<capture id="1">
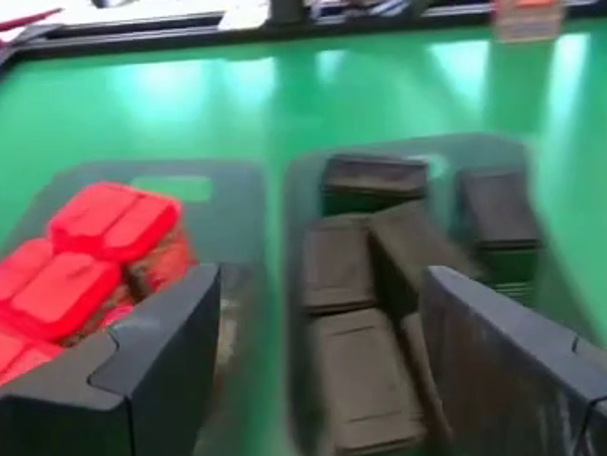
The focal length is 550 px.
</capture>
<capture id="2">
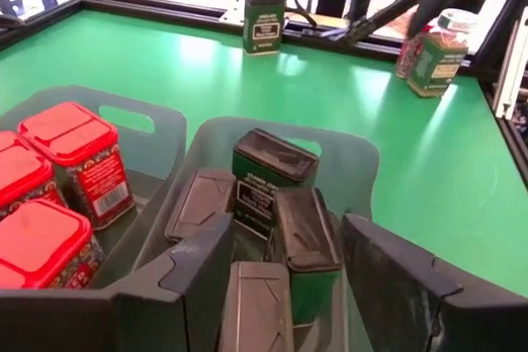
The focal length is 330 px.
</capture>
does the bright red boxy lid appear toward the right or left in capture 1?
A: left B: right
A
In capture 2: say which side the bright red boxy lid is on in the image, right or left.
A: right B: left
B
